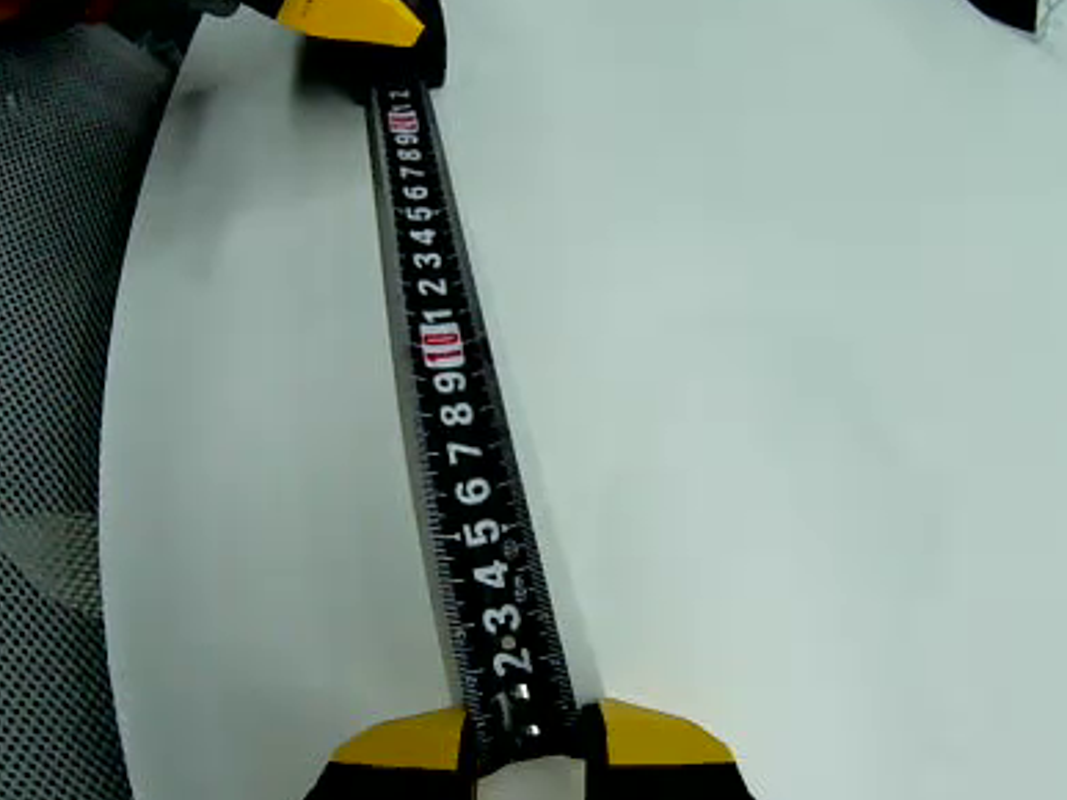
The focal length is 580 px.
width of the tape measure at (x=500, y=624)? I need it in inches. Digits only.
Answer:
0.9
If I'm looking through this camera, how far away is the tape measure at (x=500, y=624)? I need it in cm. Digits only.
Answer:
11.3
